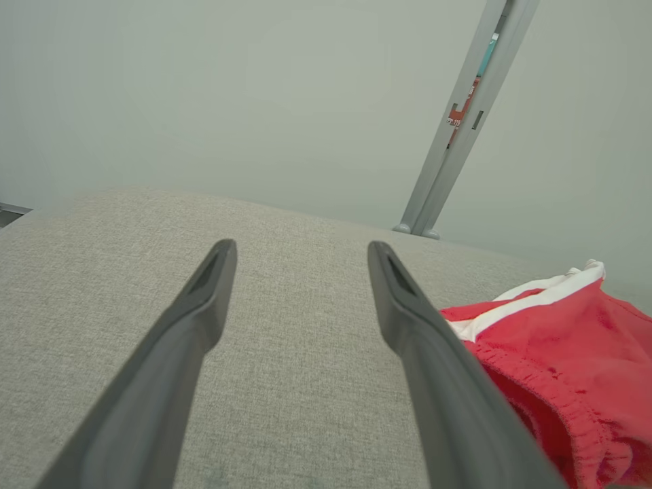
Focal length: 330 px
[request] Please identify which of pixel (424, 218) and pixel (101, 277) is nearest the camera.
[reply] Pixel (101, 277)
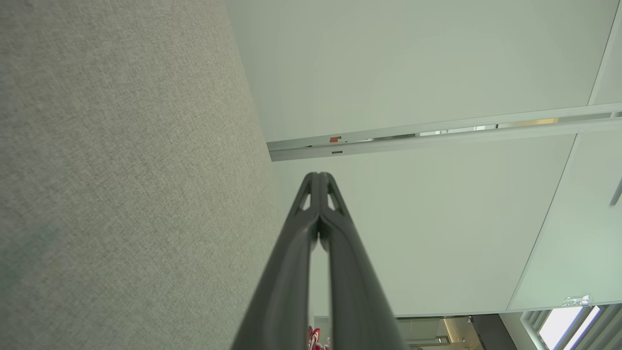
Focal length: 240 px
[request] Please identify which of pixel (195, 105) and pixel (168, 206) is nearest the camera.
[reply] Pixel (168, 206)
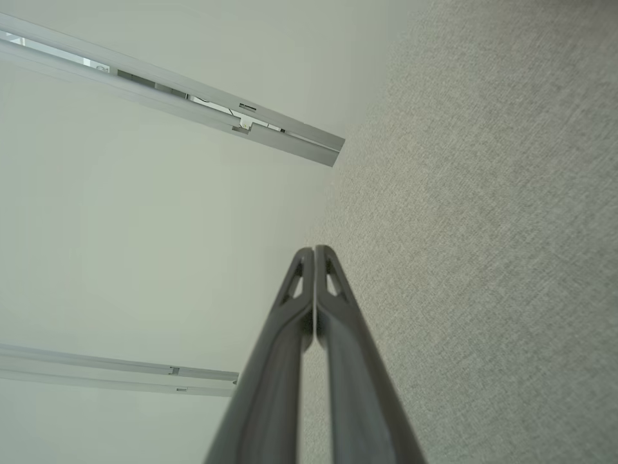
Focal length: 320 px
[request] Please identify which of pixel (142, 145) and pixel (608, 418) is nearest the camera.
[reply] Pixel (608, 418)
